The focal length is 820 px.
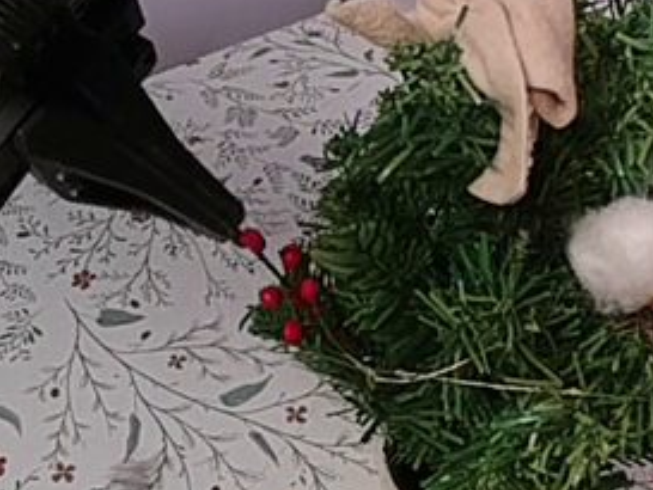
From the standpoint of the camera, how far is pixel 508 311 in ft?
0.75

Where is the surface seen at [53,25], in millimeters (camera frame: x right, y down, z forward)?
(-72, -59, 204)

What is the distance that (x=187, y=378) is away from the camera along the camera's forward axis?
0.49 meters

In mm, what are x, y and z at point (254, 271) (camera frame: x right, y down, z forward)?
(-50, 18, 566)

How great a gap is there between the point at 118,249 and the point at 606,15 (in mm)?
436

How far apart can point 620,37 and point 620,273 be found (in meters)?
0.07

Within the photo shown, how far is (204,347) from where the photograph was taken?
0.51 meters

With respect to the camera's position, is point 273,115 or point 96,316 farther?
point 273,115

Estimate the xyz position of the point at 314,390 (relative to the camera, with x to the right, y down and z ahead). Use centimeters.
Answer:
(-0.7, 8.8, 48.6)

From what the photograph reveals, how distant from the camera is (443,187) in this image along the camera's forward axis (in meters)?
0.25

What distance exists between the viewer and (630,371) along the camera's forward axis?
22.4 cm

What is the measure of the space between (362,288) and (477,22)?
94 mm

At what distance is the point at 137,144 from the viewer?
0.875 ft

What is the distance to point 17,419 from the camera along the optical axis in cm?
47.0

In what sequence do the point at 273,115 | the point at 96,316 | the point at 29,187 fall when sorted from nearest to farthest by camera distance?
1. the point at 96,316
2. the point at 29,187
3. the point at 273,115

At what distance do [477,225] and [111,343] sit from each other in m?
0.33

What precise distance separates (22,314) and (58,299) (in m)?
0.03

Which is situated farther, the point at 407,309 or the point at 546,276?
the point at 407,309

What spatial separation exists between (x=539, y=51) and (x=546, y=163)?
45mm

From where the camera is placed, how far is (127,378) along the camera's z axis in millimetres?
496

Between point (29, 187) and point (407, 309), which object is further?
point (29, 187)

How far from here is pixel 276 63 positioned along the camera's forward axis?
31.04 inches

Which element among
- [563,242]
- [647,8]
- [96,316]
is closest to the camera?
[647,8]
